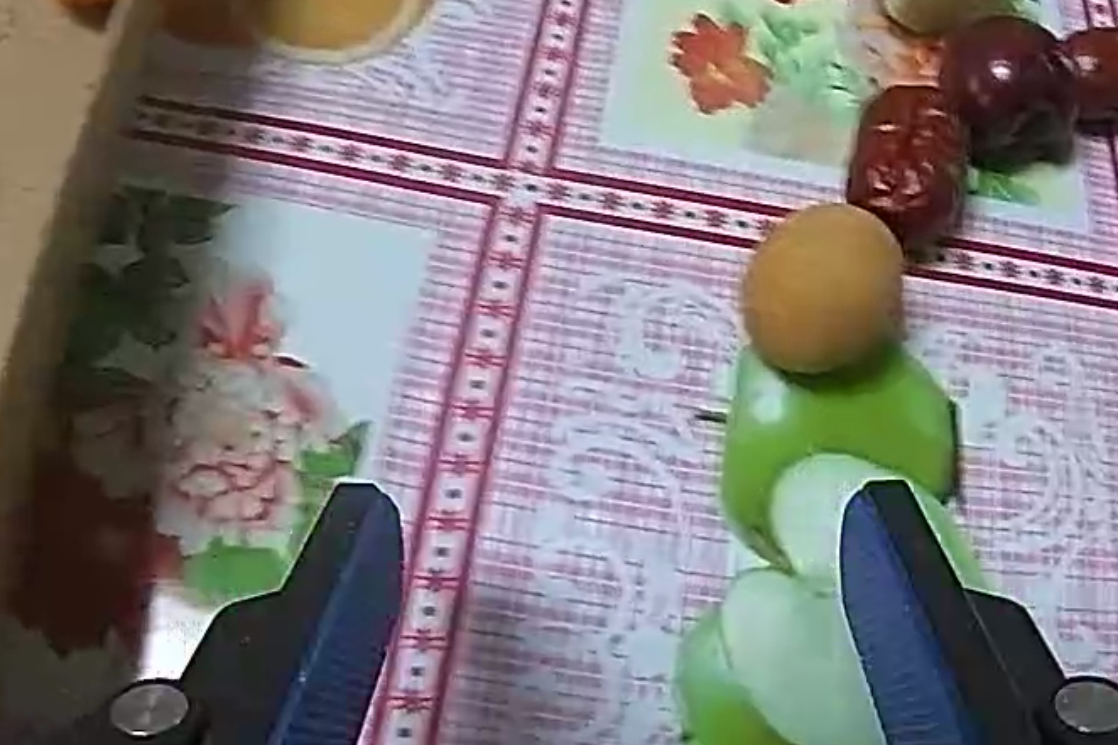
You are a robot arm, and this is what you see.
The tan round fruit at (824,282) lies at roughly 15.7 cm from the camera.
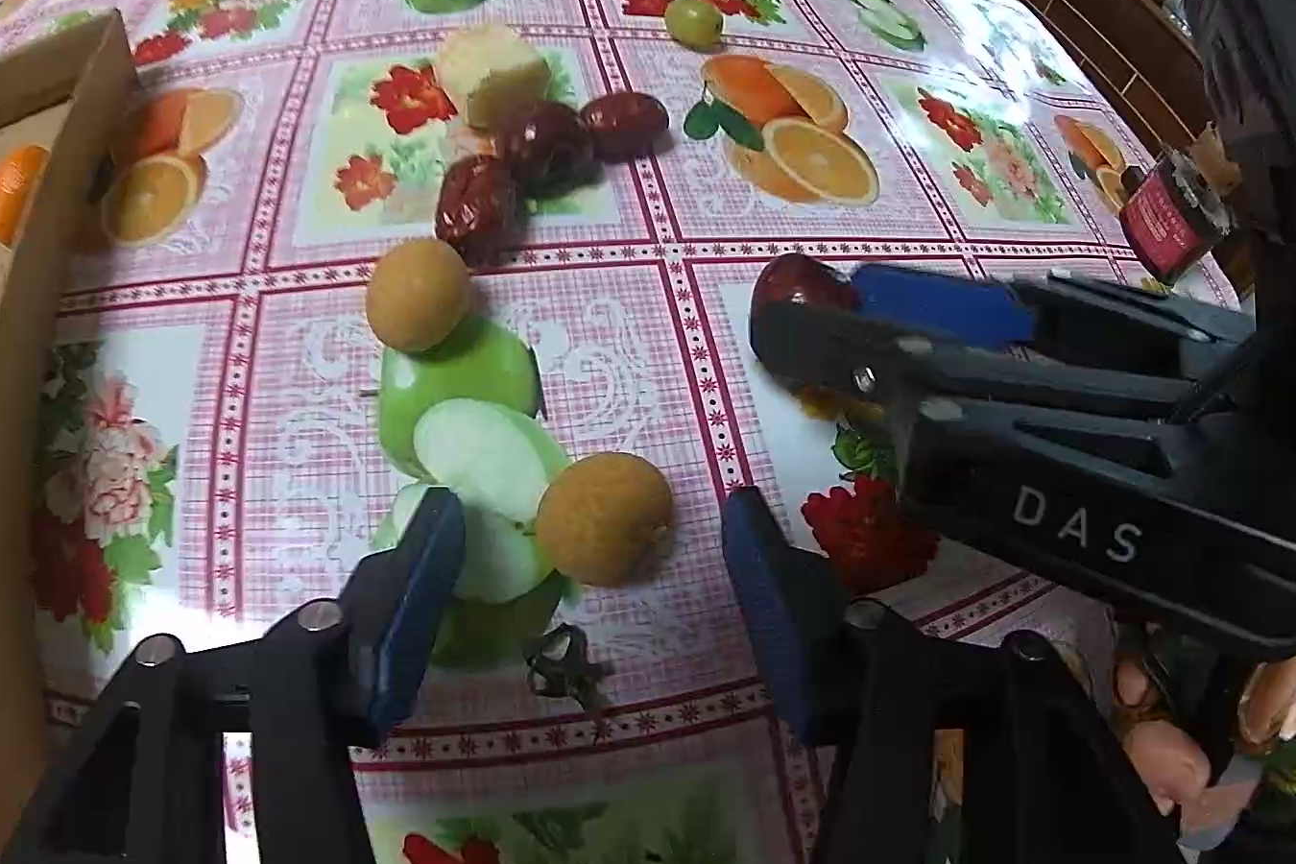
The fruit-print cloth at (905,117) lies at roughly 23.2 cm from the camera.
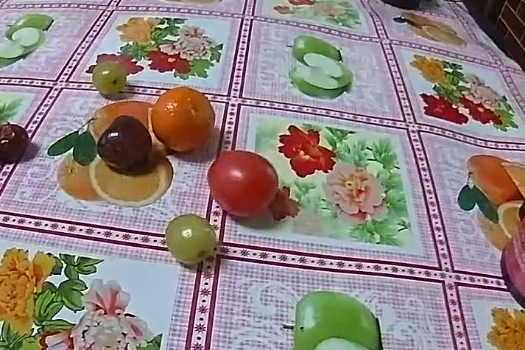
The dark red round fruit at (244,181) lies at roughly 21.5 cm from the camera.
